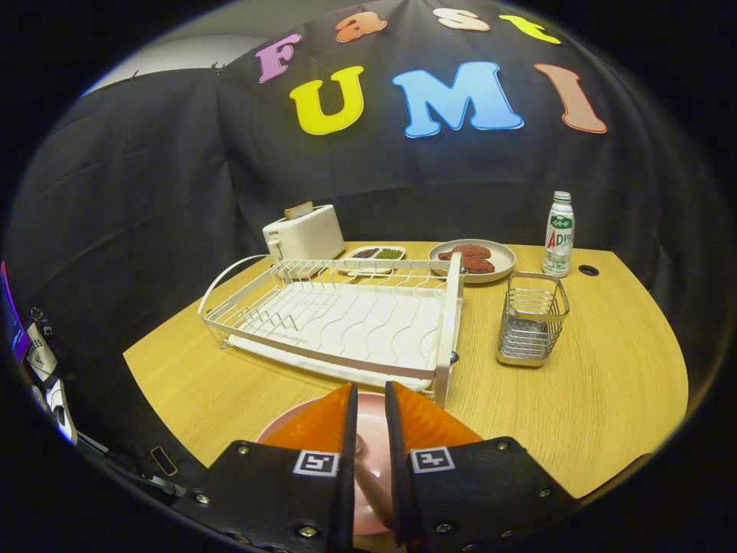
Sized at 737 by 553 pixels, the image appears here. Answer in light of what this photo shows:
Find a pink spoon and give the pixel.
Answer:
(369, 476)

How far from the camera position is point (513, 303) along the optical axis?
1.205 feet

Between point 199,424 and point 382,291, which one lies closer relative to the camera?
point 199,424

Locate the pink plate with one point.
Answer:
(373, 418)

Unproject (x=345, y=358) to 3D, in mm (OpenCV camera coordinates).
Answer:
(-23, 92, 234)

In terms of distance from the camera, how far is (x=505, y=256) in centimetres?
53.5

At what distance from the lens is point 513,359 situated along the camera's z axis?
9.78 inches

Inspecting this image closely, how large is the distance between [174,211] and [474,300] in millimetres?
1022

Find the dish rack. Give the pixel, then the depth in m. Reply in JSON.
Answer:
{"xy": [338, 319], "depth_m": 0.392}

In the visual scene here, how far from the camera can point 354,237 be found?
34.84 inches

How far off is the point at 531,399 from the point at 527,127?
2.264 ft

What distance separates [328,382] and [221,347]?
0.237m

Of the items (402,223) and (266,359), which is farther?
(402,223)

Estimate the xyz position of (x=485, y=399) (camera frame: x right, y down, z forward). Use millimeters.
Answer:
(128, 152, 222)

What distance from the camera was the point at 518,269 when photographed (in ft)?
1.587

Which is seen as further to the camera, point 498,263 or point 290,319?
point 498,263

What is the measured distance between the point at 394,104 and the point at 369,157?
0.709 feet

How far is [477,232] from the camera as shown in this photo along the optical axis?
676mm

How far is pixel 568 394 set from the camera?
183 mm

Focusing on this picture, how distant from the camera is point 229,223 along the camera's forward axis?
0.949 m
